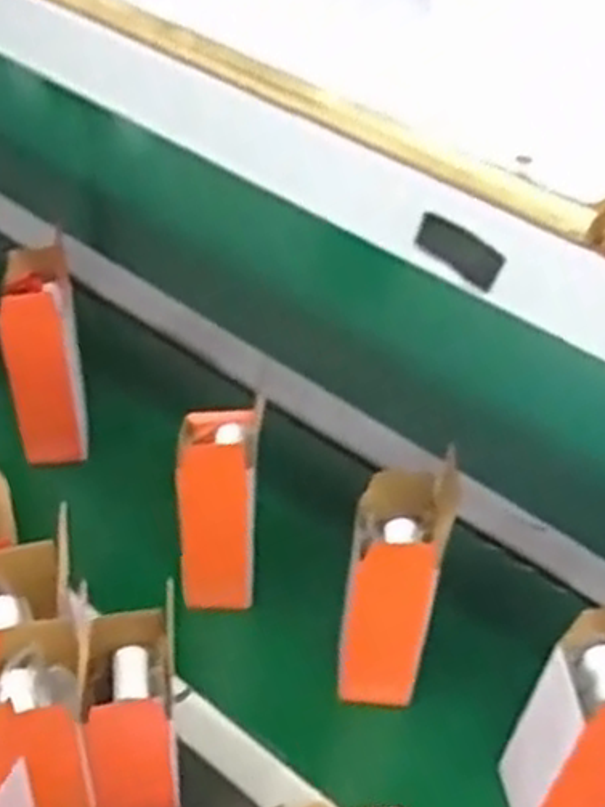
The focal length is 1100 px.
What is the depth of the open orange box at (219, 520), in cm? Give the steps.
Edges: (220, 410), (209, 612)
Physical size: about 16.8 cm
Size in the image = sqrt((220 - 209)^2 + (612 - 410)^2) = 202 px
Depth = focal length * physical size / size in the image = 1100 * 16.8 / 202 = 91.5 cm
